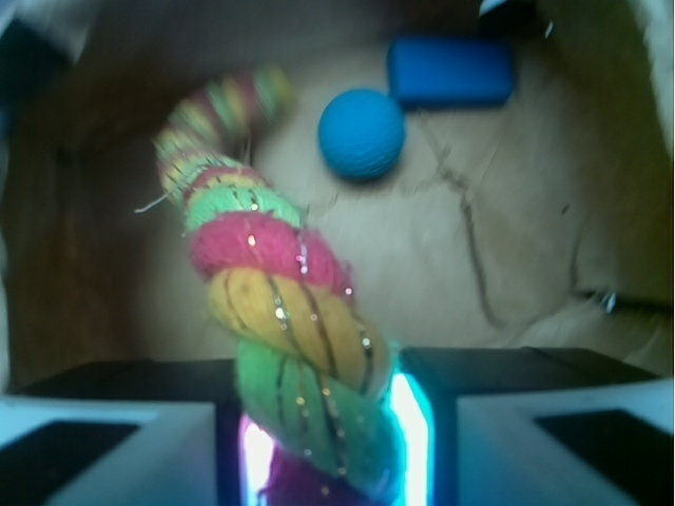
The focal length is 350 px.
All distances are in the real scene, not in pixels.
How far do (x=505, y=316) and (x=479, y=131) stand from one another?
0.328 feet

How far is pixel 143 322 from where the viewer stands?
0.594 feet

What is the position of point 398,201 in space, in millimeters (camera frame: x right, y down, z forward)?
(40, -29, 182)

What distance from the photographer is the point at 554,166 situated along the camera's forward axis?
18.2cm

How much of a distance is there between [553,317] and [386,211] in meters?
0.104

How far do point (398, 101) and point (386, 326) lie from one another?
0.382 ft

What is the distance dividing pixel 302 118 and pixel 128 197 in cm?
10.3

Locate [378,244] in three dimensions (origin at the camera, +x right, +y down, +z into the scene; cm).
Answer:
(3.0, -0.7, 18.0)

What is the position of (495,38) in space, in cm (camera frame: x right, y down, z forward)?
(9.4, -11.9, 17.7)

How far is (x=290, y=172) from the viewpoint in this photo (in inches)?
7.23

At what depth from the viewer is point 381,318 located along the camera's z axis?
177 mm

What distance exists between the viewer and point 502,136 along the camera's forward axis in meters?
0.184

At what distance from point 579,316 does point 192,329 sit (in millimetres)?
204

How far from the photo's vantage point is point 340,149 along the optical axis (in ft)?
0.534

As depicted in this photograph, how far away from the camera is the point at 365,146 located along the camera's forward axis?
0.160m

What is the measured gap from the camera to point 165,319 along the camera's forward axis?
181 millimetres

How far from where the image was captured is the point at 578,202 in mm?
180

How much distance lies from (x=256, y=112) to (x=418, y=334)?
0.142 metres
